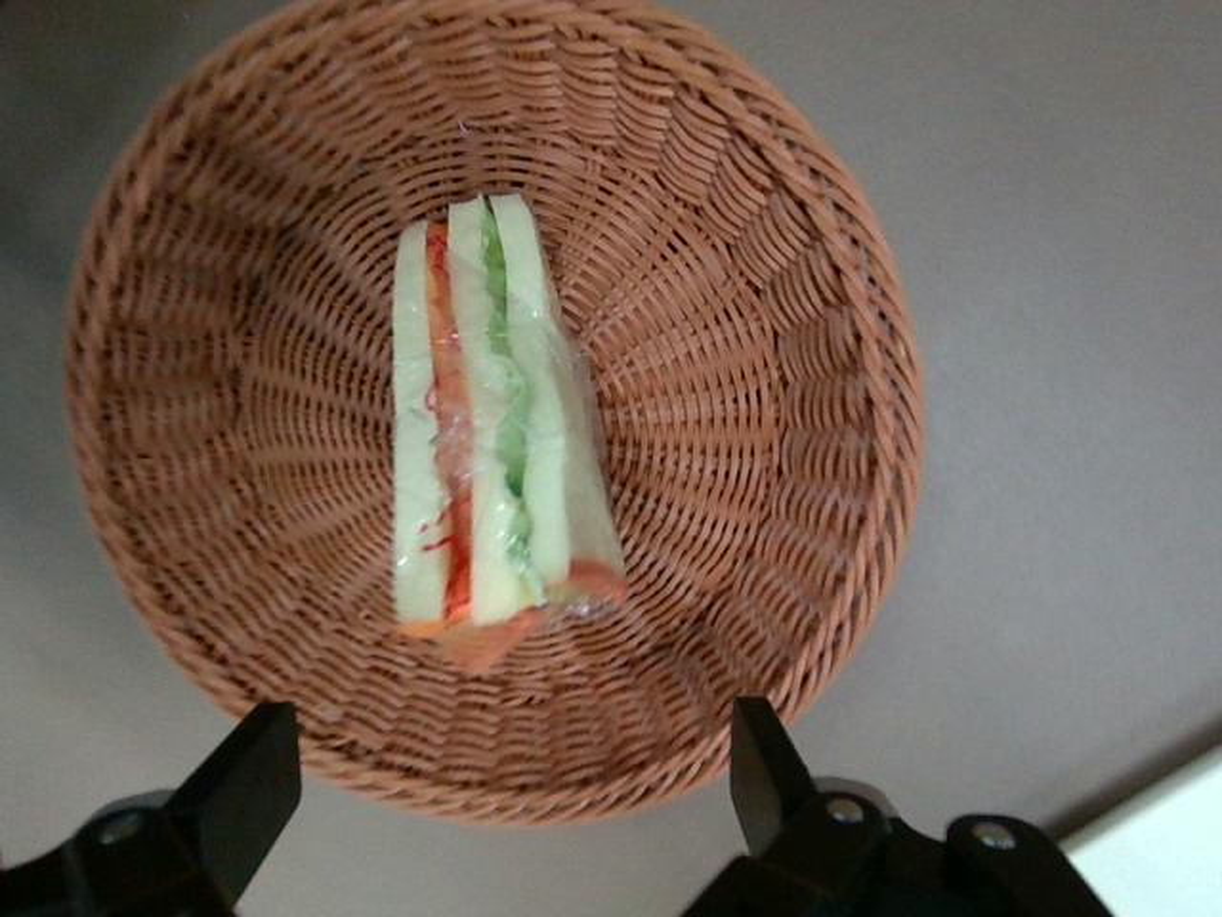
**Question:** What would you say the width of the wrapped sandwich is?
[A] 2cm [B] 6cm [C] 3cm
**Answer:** B

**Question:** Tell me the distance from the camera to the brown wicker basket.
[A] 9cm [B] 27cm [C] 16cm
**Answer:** B

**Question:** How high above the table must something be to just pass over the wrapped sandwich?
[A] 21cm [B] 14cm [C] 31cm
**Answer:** B

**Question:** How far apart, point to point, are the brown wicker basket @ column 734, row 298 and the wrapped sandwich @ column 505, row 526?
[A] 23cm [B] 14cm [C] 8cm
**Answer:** B

